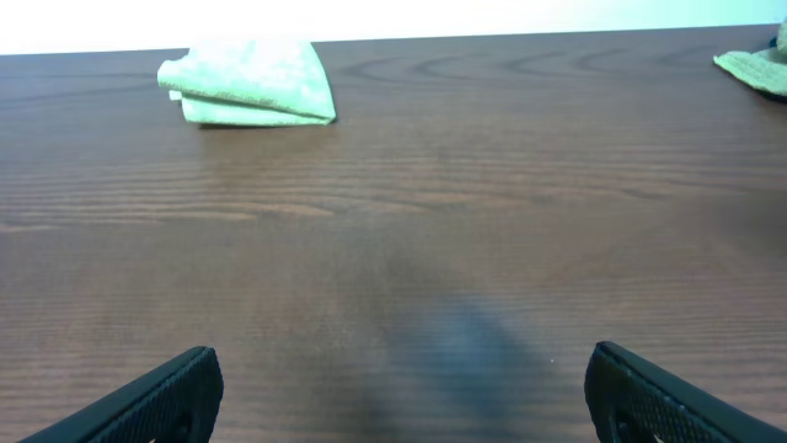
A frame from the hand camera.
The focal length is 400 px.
Lateral offset, tool tip to the green cloth located at x=250, y=81?
[A] 13.9 cm right
[B] 13.9 cm left
-> [B]
To point directly at the green cloth located at x=250, y=81, which way does the arm need to shift in the wrist camera view, upward or downward?
[A] down
[B] up
-> [B]
Going 50 cm along the direction the fingers point: short of the green cloth located at x=250, y=81 still?
[A] Yes
[B] No
-> [B]
